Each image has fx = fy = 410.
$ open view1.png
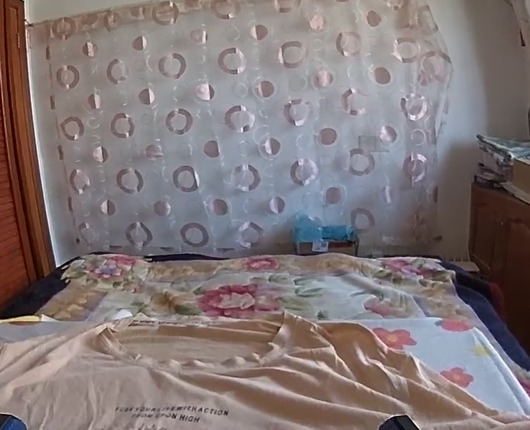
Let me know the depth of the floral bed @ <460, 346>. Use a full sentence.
Seen from the camera, the floral bed @ <460, 346> lies at a depth of 39 cm.
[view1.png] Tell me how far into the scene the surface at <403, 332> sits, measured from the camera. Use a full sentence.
The surface at <403, 332> sits 43 cm from the camera.
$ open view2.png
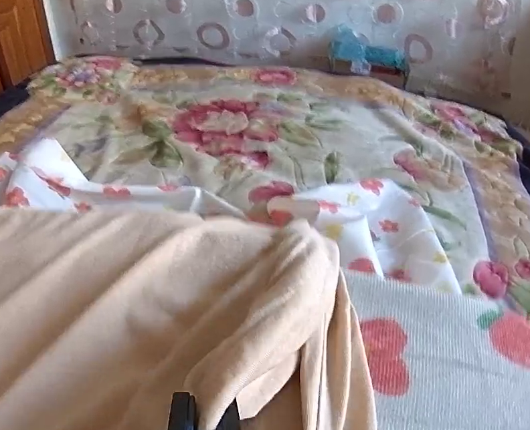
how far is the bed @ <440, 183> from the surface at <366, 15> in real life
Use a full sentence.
The real-world distance between the surface at <366, 15> and the bed @ <440, 183> is approximately 106 cm.
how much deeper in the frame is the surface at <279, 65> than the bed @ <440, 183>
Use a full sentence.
The difference in camera distance, the surface at <279, 65> minus the bed @ <440, 183>, is 95 cm.
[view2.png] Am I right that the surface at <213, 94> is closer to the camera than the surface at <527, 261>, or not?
nope
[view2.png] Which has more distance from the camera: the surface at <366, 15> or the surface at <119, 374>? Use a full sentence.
Looking at the surface at <119, 374> and the surface at <366, 15>, the one further back is the surface at <366, 15>.
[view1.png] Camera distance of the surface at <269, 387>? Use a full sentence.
The camera sees the surface at <269, 387> at a depth of 32 cm.
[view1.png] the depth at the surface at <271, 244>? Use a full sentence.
The camera depth at the surface at <271, 244> is 214 cm.
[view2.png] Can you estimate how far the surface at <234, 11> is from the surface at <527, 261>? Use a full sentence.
The surface at <527, 261> and the surface at <234, 11> are 147 cm apart.
